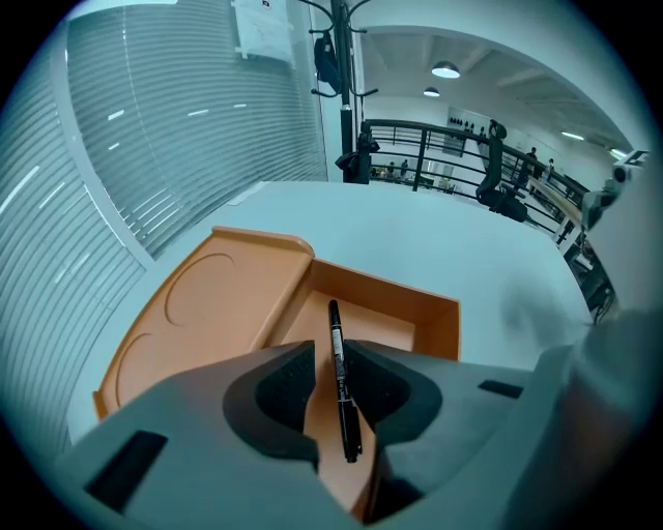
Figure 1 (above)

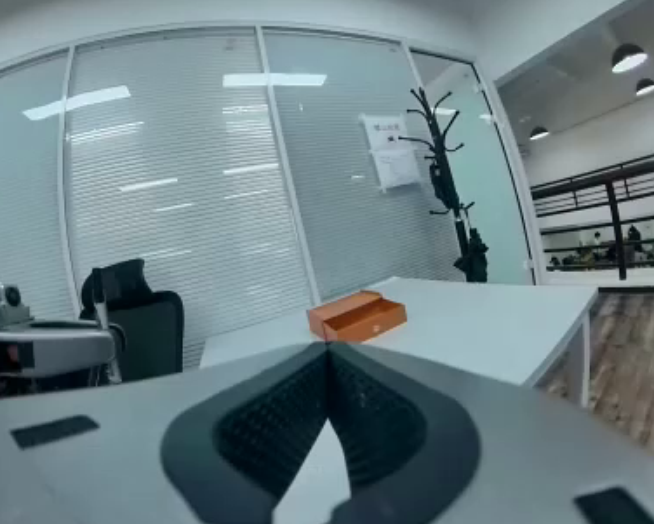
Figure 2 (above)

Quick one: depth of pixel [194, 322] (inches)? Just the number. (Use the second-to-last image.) 3.8
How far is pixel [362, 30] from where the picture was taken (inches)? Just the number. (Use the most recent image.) 54.5
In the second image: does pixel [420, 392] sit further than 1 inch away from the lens Yes
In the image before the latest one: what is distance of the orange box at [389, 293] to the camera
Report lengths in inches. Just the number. 5.1
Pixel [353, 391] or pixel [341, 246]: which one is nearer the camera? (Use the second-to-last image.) pixel [353, 391]
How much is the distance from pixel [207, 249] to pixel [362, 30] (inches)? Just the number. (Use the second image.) 69.4
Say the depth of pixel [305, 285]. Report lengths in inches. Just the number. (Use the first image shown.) 5.9
